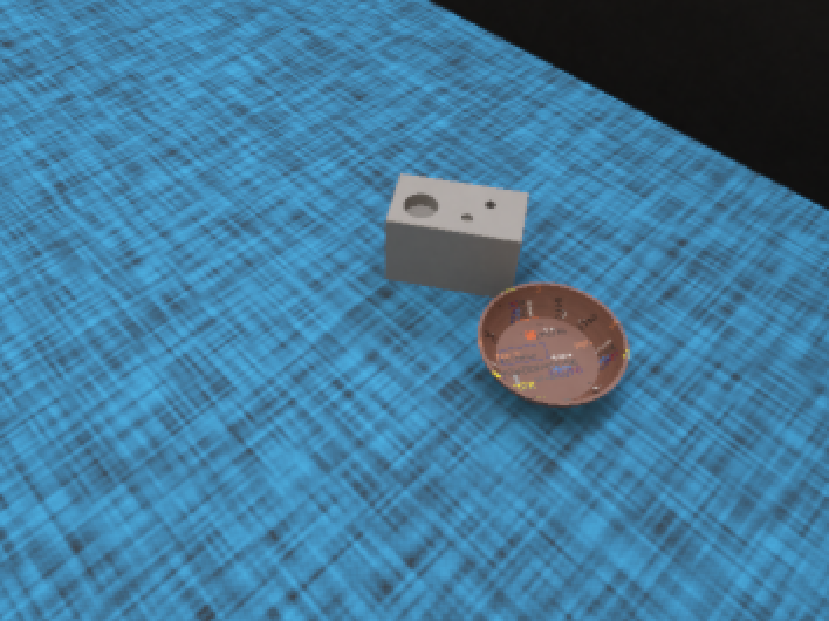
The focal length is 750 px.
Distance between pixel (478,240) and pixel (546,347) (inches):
2.6
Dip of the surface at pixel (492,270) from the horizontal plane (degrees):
90
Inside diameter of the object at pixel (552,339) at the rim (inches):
2.7
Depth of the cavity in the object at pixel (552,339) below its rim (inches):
0.6
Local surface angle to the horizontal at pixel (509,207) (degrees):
0
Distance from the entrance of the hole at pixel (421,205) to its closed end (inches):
0.3
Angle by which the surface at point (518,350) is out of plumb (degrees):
90
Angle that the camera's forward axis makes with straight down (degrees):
38
